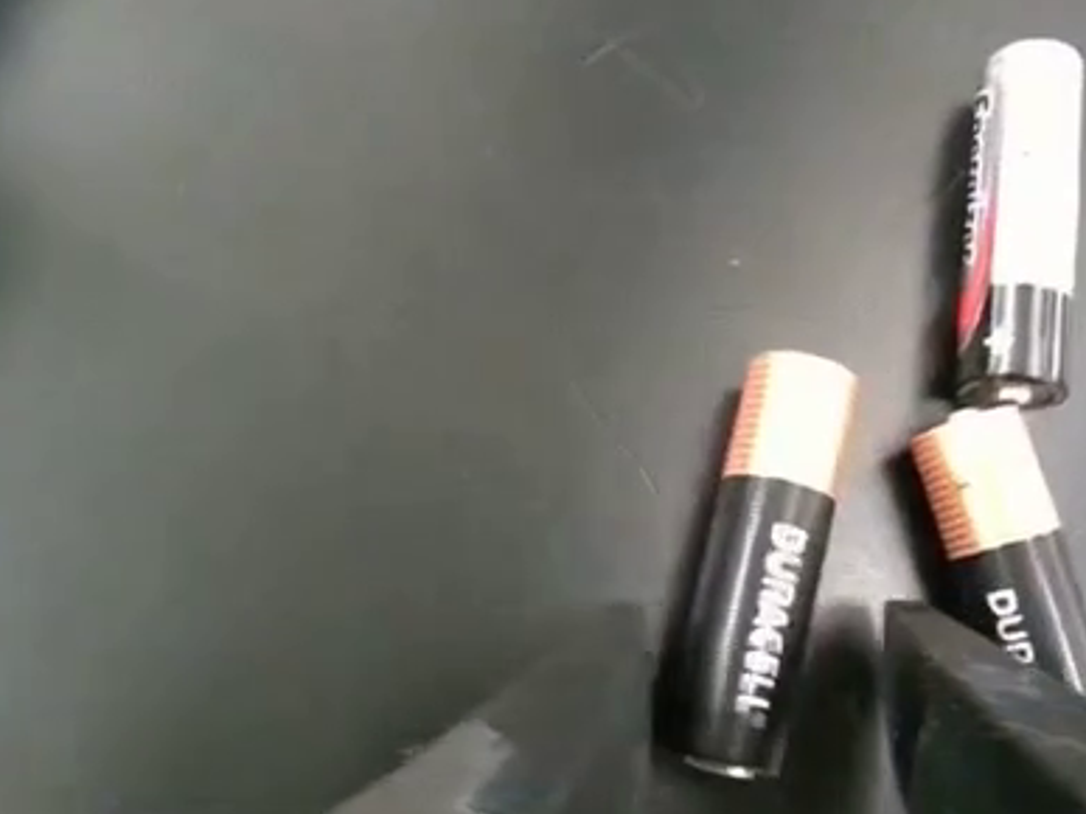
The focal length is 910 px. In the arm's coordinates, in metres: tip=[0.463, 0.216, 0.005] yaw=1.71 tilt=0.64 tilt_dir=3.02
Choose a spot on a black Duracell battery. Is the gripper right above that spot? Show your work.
Black Duracell battery: pixel (764, 562)
Spot straight below the gripper: (757, 643)
Offset right in the image ≈ -0.001 m
Offset up in the image ≈ 0.008 m
Image right, in the arm's axes = (cos(yaw), sin(yaw)) = (cos(1.71), sin(1.71)) = (-0.139, 0.990)
Image up, in the arm's axes = (-sin(yaw), cos(yaw)) = (-0.990, -0.139)
Move = offset right × image right + offset up × image up = -0.001 × (-0.139, 0.990) + 0.008 × (-0.990, -0.139) = (-0.008, -0.002) m
New position = tip + move = (0.463, 0.216) + (-0.008, -0.002) = (0.455, 0.214) m
Distance to move = √((-0.008)² + (-0.002)²) = 0.008 m
Lined up (within 0.02 m)? 0.008 < 0.02, so yes
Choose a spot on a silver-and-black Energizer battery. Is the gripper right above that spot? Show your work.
Silver-and-black Energizer battery: pixel (1017, 225)
Spot straight below the gripper: (757, 643)
Offset right in the image ≈ 0.031 m
Offset up in the image ≈ 0.051 m
Image right, in the arm's axes = (cos(yaw), sin(yaw)) = (cos(1.71), sin(1.71)) = (-0.139, 0.990)
Image up, in the arm's axes = (-sin(yaw), cos(yaw)) = (-0.990, -0.139)
Move = offset right × image right + offset up × image up = 0.031 × (-0.139, 0.990) + 0.051 × (-0.990, -0.139) = (-0.055, 0.024) m
New position = tip + move = (0.463, 0.216) + (-0.055, 0.024) = (0.408, 0.240) m
Distance to move = √((-0.055)² + 0.024²) = 0.060 m
Lined up (within 0.02 m)? 0.060 ≥ 0.02, so no
